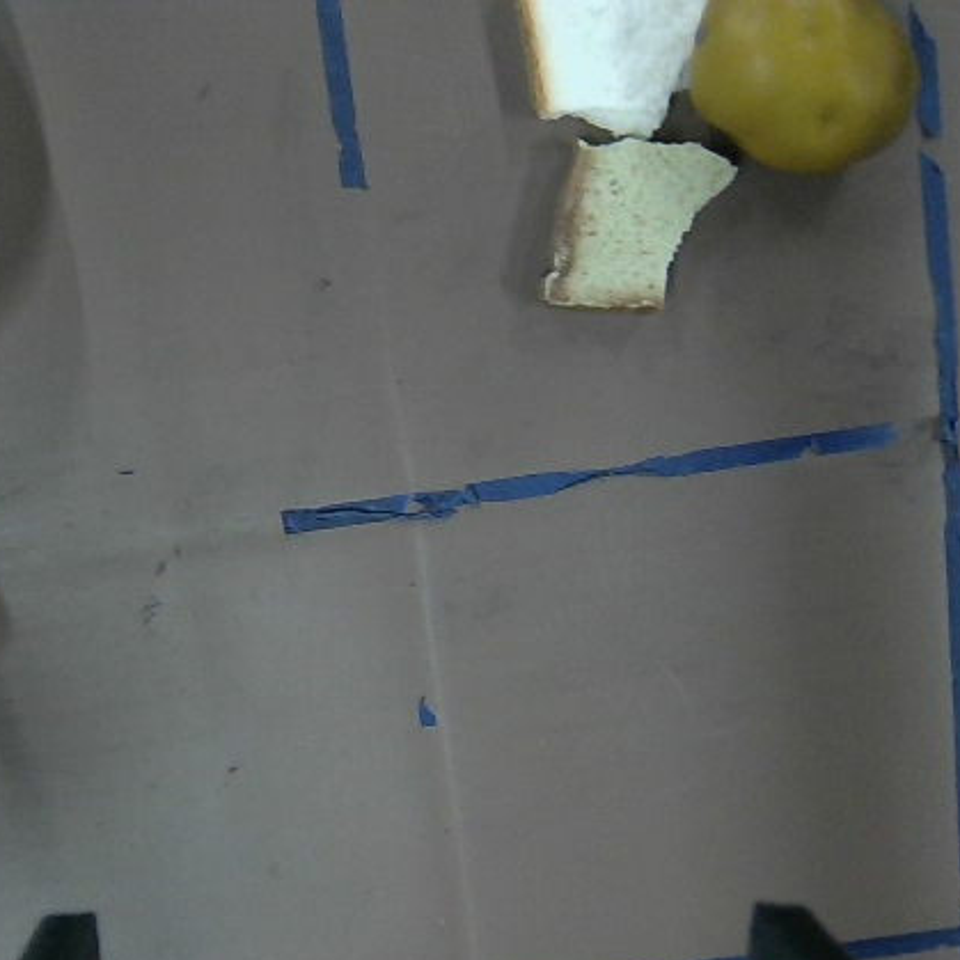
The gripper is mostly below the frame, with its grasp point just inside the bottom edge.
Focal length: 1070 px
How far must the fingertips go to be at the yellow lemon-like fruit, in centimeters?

36

